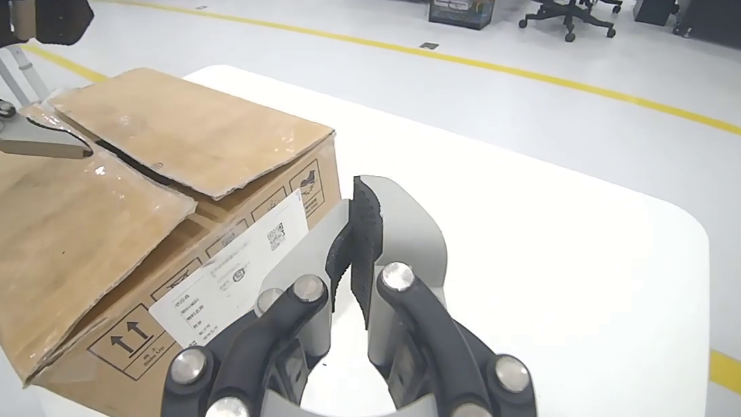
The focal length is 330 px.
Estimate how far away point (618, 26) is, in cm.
255.2
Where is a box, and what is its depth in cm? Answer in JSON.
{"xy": [67, 250], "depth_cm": 19.1}
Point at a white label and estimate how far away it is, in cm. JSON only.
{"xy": [222, 290], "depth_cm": 23.1}
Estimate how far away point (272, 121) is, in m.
0.281
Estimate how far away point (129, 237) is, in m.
0.191
